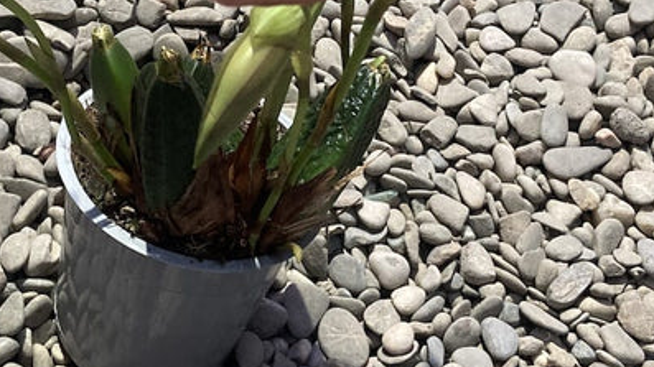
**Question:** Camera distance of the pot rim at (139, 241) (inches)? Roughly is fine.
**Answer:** About 31in

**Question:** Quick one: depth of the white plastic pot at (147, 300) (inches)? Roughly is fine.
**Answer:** About 32in

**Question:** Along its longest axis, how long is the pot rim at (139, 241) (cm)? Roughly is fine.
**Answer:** About 10cm

